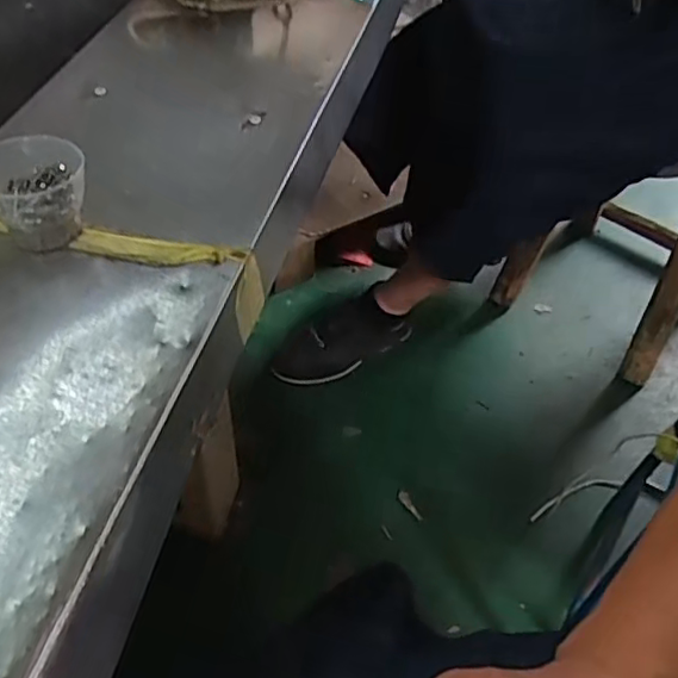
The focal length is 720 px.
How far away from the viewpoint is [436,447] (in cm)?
116.9

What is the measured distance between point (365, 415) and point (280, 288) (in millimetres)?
352

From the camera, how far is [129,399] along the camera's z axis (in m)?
0.38

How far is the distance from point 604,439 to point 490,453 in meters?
0.20

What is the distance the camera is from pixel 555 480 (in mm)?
1152

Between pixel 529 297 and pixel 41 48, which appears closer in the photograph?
pixel 41 48

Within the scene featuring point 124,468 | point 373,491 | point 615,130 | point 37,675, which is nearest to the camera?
point 37,675

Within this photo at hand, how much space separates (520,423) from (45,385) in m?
0.96

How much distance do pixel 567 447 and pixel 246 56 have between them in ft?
2.70

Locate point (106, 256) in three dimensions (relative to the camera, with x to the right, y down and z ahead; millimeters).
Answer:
(-146, -52, 455)

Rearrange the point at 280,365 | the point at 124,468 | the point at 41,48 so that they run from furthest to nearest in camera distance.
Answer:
the point at 280,365 → the point at 41,48 → the point at 124,468

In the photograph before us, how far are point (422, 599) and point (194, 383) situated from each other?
72.5 cm

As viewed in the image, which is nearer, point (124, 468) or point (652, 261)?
point (124, 468)

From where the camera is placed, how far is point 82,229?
1.528 ft

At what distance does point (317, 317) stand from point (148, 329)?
858 mm

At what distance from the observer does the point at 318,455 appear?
1.14 m

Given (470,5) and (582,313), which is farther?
(582,313)

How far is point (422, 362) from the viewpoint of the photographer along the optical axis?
1258 millimetres

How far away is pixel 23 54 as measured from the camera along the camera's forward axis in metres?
0.69

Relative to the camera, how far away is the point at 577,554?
1067mm

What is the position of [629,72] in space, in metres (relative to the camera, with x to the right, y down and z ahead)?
(0.380, -0.349, 0.934)

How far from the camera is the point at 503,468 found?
1.17m

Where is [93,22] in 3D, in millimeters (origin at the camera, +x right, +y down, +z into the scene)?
(-255, -329, 746)
